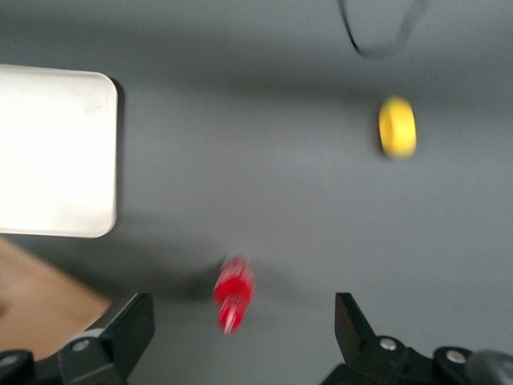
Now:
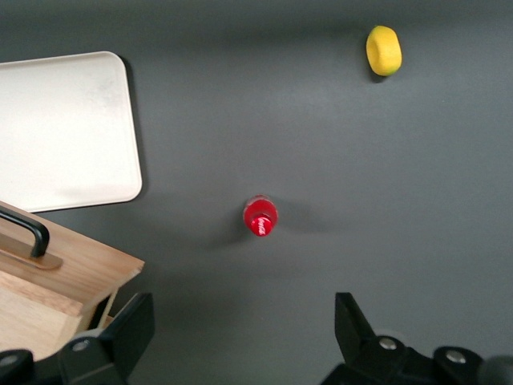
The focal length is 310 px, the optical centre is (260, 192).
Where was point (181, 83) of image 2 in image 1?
[175, 120]
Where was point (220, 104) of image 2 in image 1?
[214, 151]
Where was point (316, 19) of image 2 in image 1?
[332, 79]
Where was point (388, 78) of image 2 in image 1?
[398, 156]
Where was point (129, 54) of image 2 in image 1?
[123, 79]
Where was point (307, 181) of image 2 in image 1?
[293, 249]
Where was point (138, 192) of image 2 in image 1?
[107, 230]
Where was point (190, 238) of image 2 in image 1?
[156, 288]
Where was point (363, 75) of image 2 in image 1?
[372, 148]
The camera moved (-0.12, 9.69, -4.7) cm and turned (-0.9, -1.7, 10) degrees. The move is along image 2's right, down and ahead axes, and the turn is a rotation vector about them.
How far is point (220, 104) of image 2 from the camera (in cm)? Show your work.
Same point in image 1: (214, 151)
Lens distortion: small
Corrected for the turn = (214, 151) rotated by (0.9, 1.7, -10) degrees = (216, 154)
Parallax in y = 154 − 104 = 50 px
Pixels from centre = 154 − 192 = -38 px
Depth = (focal length × move down − pixels from centre × move ahead) ÷ parallax = (310 × 9.69 − (-38) × (-4.7)) ÷ 50 = (3003.9 − 178.6) ÷ 50 = 2825.3 ÷ 50 = 56.5 cm
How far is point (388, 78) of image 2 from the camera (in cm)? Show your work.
Same point in image 1: (398, 156)
Lens distortion: small
Corrected for the turn = (398, 156) rotated by (0.9, 1.7, -10) degrees = (401, 126)
Parallax in y = 126 − 78 = 48 px
Pixels from centre = 126 − 192 = -66 px
Depth = (focal length × move down − pixels from centre × move ahead) ÷ parallax = (310 × 9.69 − (-66) × (-4.7)) ÷ 48 = (3003.9 − 310.2) ÷ 48 = 2693.7 ÷ 48 = 56.1 cm
